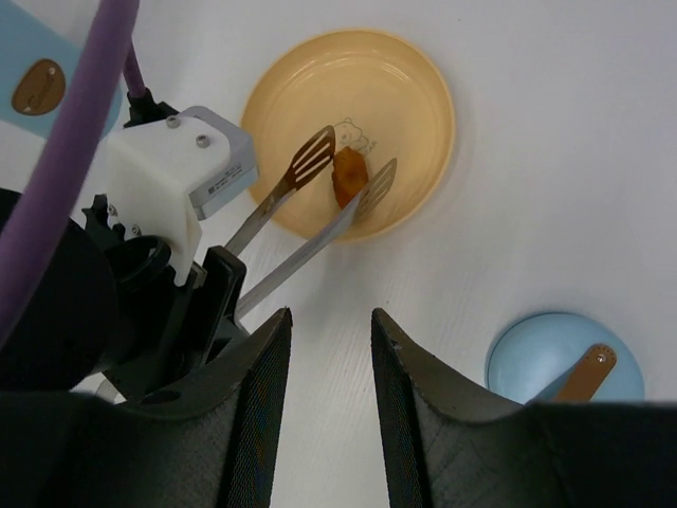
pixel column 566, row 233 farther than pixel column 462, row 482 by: 283 millimeters
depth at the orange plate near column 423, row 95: 366 millimeters
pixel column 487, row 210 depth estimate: 353 millimeters
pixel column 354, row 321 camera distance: 370 millimeters
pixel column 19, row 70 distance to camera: 357 millimeters
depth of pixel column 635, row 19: 342 millimeters
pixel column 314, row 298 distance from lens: 381 millimeters
